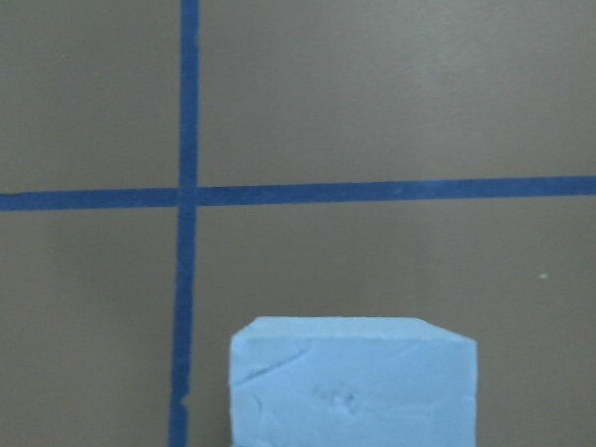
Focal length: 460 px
The photo places point (161,347) at a depth of 26.1cm.
The distance between the lens and point (144,379) is 25.9cm.
The depth of point (32,196) is 27.4cm.
In this image, the depth of point (422,186) is roughly 25.9cm.
Point (219,128) lies at a distance from point (161,347) of about 13.0cm.
The distance between the camera and point (241,93) comes out to 27.0cm.
Measured from the camera, point (219,128) is 27.0cm away.
